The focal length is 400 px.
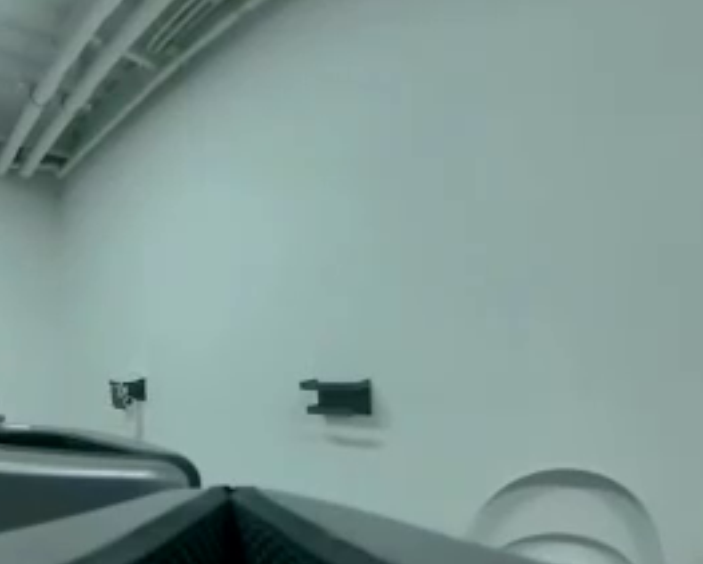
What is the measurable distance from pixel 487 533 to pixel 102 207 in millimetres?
2193

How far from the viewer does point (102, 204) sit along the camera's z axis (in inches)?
74.62

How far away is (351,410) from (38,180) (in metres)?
2.619

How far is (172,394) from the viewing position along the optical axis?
1.475m

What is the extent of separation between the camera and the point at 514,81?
2.992ft

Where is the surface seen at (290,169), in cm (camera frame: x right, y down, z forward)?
(-18.3, -35.4, 123.6)

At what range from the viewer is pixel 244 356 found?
1288 millimetres

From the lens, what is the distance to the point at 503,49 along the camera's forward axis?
92.1 centimetres

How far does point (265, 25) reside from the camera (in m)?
1.334

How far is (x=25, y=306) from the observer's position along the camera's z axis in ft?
6.487

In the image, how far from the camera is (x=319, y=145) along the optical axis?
118.1cm

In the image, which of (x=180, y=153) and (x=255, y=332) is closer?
(x=255, y=332)

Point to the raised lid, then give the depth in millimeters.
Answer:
(570, 525), 588 millimeters

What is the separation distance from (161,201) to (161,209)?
0.037m

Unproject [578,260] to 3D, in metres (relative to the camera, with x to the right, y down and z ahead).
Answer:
(0.478, -0.044, 0.841)

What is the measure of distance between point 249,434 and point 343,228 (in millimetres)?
735

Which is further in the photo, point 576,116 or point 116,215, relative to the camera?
point 116,215

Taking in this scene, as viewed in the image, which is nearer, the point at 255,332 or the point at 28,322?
the point at 255,332
